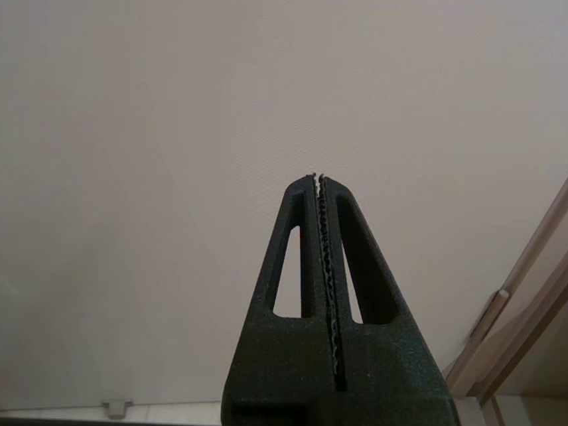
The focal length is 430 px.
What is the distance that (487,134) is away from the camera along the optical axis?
46.2 centimetres

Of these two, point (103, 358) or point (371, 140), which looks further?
point (103, 358)

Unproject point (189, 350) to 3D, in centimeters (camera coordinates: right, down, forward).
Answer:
(-16.2, 23.4, 72.2)

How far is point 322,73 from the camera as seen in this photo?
0.411m

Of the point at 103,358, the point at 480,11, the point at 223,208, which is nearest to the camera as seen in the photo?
the point at 480,11

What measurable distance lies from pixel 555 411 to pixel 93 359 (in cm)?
86.6

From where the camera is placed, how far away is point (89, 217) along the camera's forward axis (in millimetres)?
515

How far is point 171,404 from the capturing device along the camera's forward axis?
84.5 cm

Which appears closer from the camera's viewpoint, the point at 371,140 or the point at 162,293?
the point at 371,140

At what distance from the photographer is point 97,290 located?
607 mm

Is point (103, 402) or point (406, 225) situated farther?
point (103, 402)

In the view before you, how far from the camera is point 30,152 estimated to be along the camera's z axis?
45.3 cm

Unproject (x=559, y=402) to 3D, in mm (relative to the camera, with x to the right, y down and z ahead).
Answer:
(537, 370, 836)

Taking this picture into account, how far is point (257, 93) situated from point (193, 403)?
2.199ft

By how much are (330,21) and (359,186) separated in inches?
7.52

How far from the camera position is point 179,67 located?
1.314 feet

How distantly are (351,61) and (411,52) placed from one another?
0.183 ft

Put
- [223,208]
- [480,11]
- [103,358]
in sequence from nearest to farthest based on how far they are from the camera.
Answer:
[480,11], [223,208], [103,358]

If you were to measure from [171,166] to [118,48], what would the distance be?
13.3 centimetres

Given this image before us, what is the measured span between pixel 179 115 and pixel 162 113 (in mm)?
17

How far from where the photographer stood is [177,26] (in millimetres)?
376

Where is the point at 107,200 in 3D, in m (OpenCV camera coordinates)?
(-0.209, -0.014, 0.499)

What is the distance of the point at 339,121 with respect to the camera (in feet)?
1.460
